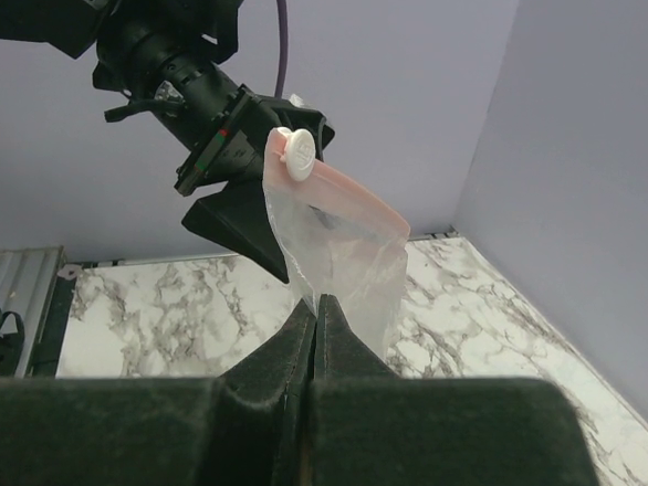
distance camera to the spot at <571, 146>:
638 millimeters
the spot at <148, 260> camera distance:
751 millimeters
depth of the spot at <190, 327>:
605 millimeters
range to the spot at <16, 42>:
543 millimeters
